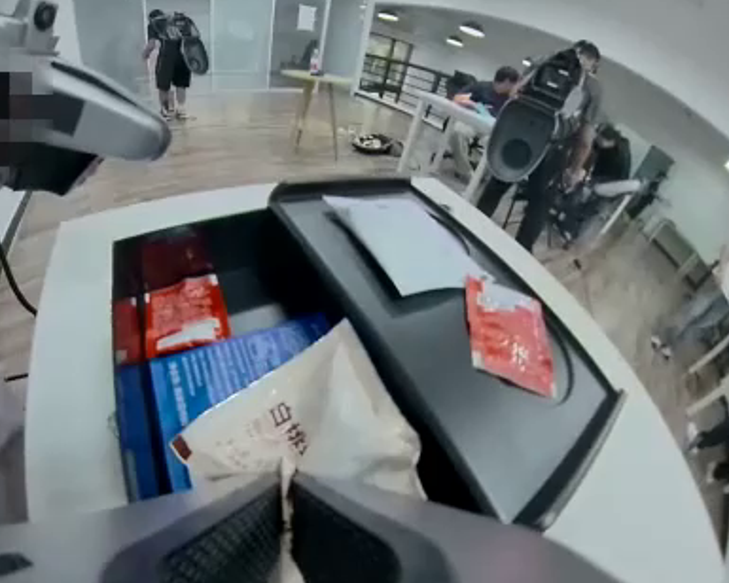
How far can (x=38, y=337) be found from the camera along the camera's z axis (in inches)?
5.03

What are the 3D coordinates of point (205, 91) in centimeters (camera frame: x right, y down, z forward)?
(-234.7, -337.3, 378.2)

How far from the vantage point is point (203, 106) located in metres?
3.280

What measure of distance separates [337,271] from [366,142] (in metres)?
3.134

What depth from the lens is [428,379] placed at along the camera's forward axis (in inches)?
5.03

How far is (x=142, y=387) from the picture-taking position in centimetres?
12.8

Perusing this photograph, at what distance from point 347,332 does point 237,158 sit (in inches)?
102.11

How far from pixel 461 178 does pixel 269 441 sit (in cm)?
342.8

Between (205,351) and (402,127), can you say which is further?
(402,127)

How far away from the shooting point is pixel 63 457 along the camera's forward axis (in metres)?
0.089

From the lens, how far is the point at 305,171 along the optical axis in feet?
7.447

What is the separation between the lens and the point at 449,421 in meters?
0.115

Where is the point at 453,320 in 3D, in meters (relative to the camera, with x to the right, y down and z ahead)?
(0.049, 0.015, 0.160)

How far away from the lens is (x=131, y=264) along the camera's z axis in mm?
160

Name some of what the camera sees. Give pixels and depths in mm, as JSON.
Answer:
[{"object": "pale packet", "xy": [305, 402], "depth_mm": 123}]

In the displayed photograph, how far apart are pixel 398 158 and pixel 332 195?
3146 millimetres

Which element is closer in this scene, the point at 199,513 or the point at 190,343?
the point at 199,513
